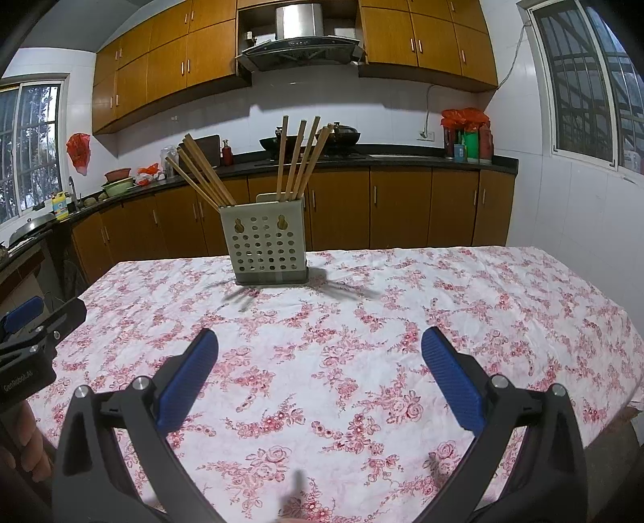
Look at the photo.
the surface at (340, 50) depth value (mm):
1267
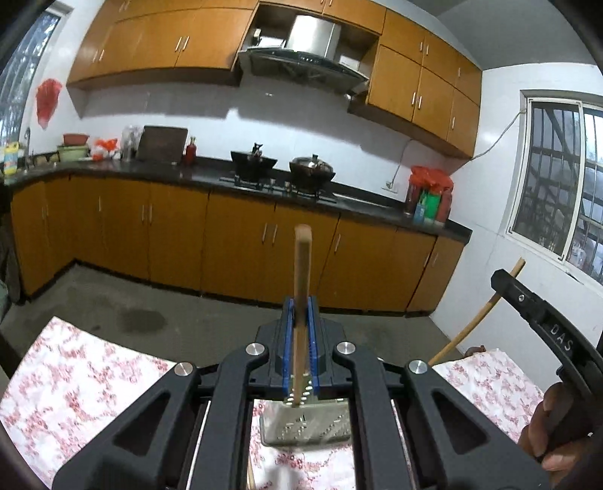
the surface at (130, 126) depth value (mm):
1316
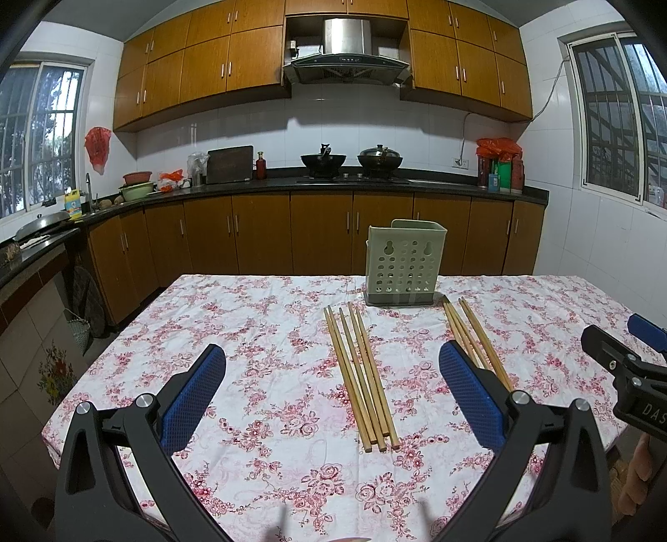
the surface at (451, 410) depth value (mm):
238
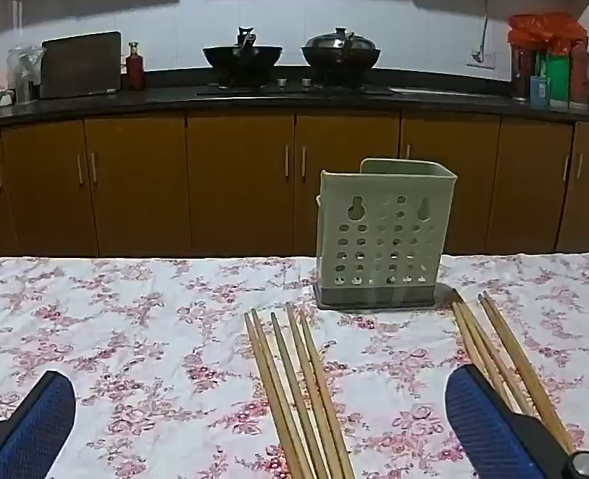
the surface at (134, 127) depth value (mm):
1483
